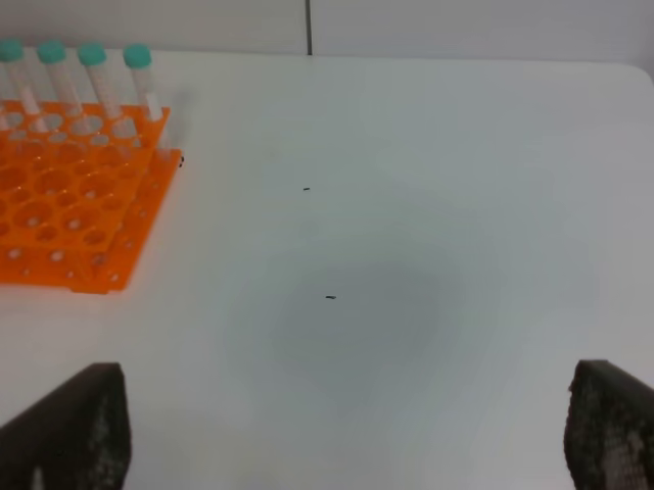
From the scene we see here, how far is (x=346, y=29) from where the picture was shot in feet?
2.16

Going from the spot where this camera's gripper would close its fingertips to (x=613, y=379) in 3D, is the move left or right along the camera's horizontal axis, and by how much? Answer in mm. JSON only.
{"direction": "right", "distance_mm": 46}

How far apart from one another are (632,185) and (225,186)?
353 mm

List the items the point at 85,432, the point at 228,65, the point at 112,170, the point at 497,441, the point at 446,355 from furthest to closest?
the point at 228,65
the point at 112,170
the point at 446,355
the point at 497,441
the point at 85,432

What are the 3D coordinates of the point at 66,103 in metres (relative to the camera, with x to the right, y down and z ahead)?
(-0.218, -0.119, 0.523)

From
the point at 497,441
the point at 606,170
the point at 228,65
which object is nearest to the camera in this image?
the point at 497,441

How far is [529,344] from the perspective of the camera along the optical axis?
1.444 ft

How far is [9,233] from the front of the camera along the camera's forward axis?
44.4 cm

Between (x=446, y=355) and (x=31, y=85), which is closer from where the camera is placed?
(x=446, y=355)

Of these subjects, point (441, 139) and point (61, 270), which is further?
point (441, 139)

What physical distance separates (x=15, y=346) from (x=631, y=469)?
0.44 m

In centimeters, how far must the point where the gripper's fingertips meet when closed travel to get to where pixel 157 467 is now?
30.6

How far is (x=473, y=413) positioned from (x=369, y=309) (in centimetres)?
10.4

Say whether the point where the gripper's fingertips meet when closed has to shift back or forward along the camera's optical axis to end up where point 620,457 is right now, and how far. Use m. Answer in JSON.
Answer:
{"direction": "back", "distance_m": 0.019}

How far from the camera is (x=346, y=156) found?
57.3cm

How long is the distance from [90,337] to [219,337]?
92 mm

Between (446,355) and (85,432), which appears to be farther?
(446,355)

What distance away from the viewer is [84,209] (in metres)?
0.46

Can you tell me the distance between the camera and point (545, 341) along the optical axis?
0.44 m

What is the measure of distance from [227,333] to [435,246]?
0.586ft

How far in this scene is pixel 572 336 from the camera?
0.44 meters

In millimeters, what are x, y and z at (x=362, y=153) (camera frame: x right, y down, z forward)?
(30, -86, 575)

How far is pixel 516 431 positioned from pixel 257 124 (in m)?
0.37

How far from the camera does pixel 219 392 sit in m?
0.42

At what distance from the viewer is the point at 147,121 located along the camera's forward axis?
51.9cm

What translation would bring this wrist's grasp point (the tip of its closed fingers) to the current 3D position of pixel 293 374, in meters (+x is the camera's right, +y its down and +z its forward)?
(-0.027, 0.058, 0.307)

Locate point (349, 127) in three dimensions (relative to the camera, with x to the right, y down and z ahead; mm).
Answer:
(20, -115, 601)
